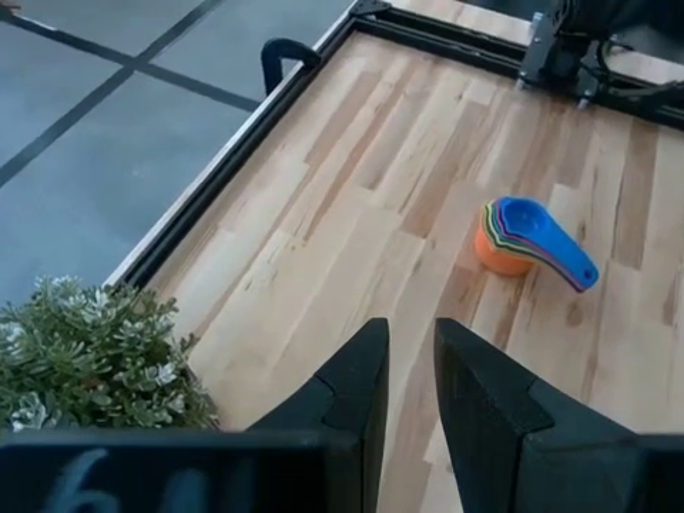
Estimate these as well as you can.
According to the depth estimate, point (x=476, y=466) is 8 centimeters from the camera.
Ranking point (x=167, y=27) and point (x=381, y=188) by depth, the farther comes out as point (x=167, y=27).
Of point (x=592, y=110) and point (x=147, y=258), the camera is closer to point (x=147, y=258).
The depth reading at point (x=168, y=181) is 175 centimeters.
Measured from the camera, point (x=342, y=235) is 59 centimeters away.
